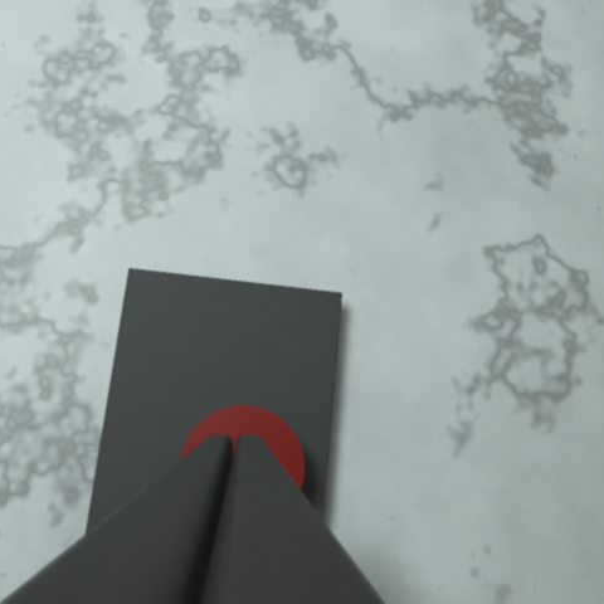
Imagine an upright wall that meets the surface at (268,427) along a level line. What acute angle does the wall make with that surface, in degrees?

90

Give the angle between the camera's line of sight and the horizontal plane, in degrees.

77

